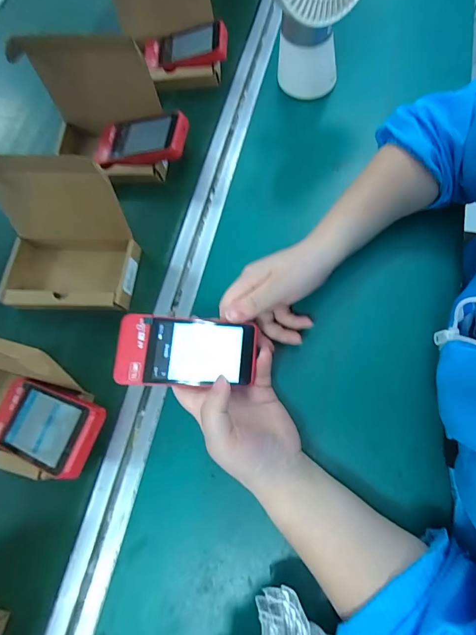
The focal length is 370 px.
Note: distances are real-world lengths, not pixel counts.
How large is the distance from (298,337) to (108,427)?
220 mm

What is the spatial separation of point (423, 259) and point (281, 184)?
209mm

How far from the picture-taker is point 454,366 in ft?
0.886

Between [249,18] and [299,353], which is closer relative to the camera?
[299,353]

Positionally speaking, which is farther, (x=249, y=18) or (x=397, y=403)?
(x=249, y=18)

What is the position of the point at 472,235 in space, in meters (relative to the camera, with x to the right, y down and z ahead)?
(0.395, -0.139, 0.531)

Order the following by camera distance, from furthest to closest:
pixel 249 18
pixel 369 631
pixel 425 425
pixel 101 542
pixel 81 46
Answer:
1. pixel 249 18
2. pixel 81 46
3. pixel 101 542
4. pixel 425 425
5. pixel 369 631

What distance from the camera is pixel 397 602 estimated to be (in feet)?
0.866

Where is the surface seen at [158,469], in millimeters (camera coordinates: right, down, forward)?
(-68, 146, 394)

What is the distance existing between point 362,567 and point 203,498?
16.0 centimetres

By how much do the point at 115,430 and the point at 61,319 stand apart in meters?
0.146

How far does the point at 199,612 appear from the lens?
13.83 inches

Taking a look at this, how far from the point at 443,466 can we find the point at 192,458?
0.814 feet

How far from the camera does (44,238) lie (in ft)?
1.596

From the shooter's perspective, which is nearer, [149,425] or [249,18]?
[149,425]

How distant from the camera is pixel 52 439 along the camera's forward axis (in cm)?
38.0

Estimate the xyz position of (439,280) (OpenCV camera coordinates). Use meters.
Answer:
(0.237, -0.044, 0.381)

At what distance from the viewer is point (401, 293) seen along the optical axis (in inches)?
15.33

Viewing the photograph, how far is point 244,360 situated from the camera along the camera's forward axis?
351mm

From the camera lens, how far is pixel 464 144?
0.318 metres

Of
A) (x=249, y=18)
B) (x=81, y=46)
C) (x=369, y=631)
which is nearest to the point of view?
(x=369, y=631)

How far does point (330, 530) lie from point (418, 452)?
0.391 ft

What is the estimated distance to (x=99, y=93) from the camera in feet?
1.632
